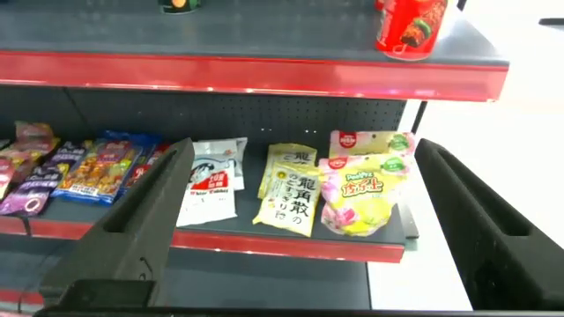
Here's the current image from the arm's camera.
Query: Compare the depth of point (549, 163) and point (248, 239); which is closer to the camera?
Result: point (248, 239)
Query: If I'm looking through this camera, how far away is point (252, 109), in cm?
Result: 77.0
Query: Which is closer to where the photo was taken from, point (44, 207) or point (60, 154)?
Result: point (44, 207)
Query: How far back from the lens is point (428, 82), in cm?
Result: 32.8
